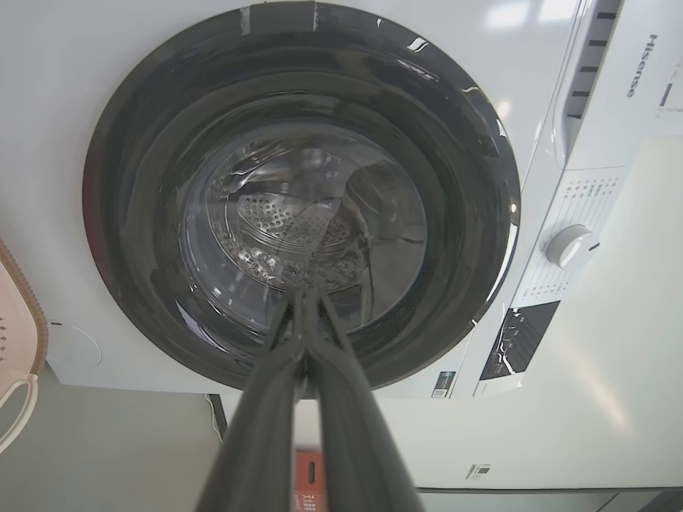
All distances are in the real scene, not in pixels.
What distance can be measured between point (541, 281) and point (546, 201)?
115 millimetres

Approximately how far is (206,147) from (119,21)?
0.131 meters

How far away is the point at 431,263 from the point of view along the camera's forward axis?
0.425 metres

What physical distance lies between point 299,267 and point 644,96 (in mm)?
404

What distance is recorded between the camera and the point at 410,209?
0.404 metres

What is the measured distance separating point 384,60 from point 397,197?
14.9cm

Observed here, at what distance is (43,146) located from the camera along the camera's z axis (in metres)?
0.342

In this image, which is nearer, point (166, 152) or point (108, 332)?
point (166, 152)

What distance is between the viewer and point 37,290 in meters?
0.458

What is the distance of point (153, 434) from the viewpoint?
971 millimetres

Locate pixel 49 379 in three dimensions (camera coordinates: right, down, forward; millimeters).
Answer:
(-534, 228, 581)

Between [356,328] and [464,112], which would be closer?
[464,112]

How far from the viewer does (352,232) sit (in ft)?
1.455

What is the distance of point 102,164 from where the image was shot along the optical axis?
1.058 feet

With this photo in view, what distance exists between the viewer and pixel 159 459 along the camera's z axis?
103.0 cm

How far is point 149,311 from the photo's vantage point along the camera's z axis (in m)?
0.432

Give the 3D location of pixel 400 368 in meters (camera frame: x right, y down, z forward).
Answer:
(0.080, 0.153, 0.486)

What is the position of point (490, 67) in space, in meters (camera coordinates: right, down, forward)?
(0.131, -0.167, 0.311)

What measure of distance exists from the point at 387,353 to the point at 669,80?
1.346 ft

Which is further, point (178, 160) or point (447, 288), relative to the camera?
point (447, 288)

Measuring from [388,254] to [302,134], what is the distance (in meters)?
0.184
